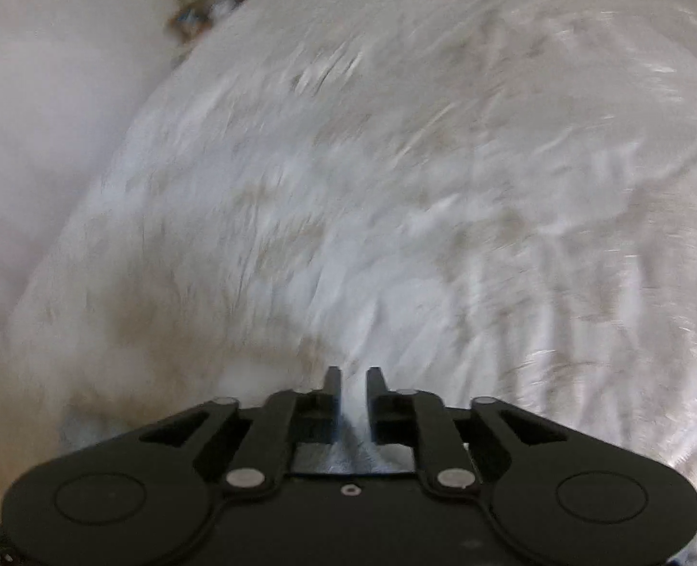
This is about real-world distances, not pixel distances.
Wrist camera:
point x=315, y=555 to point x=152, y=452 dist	1.5 in.
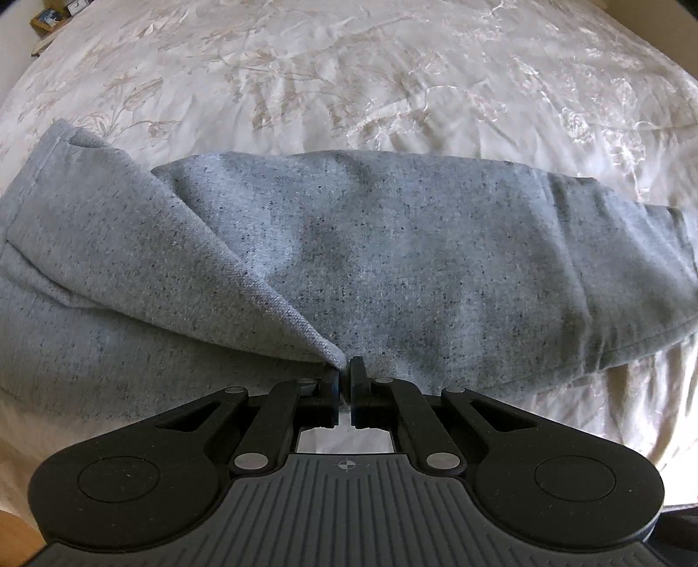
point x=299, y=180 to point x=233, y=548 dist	8.0 in.
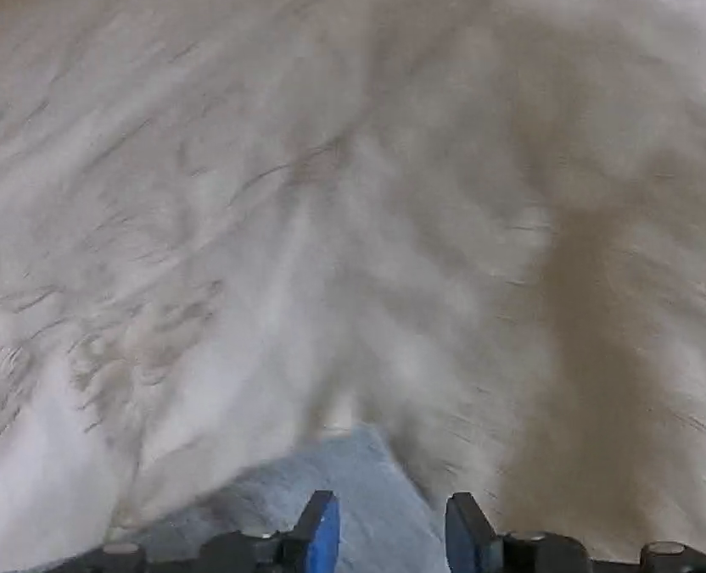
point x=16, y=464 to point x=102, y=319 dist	3.4 in.
